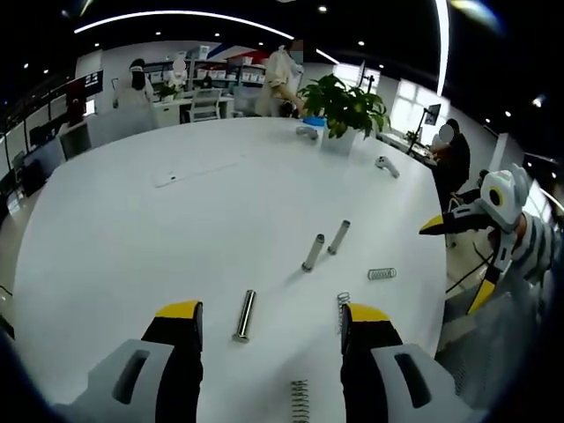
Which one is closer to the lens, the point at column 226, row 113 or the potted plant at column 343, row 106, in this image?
potted plant at column 343, row 106
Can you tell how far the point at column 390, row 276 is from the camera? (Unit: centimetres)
25.0
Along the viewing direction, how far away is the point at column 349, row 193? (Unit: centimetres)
44.4
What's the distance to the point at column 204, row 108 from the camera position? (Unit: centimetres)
246.8
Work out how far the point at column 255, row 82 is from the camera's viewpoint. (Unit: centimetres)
418.9
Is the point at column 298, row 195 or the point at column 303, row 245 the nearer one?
point at column 303, row 245
